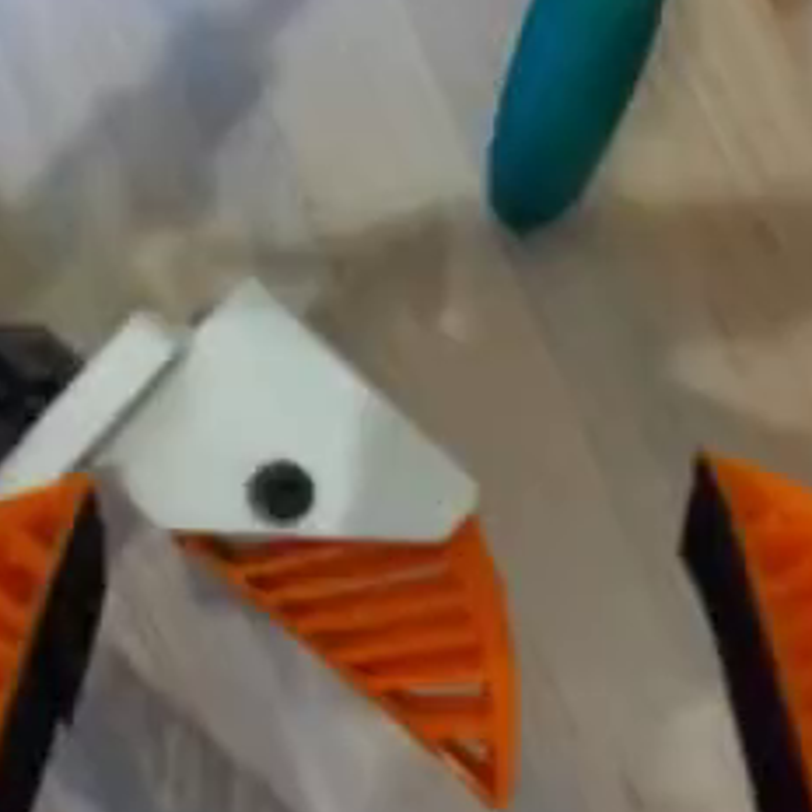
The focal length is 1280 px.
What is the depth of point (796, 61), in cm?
35.3
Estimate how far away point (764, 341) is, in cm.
36.5
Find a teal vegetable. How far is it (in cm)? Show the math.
Location: (600, 1)
Endpoints: (520, 37), (633, 84)
Size in the image = √((633 - 520)² + (84 - 37)²) = 122 px
Actual size ≈ 3.2 cm
Depth = focal length × actual size / size in the image = 1280 × 3.2 / 122 = 33.6 cm
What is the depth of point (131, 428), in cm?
20.6
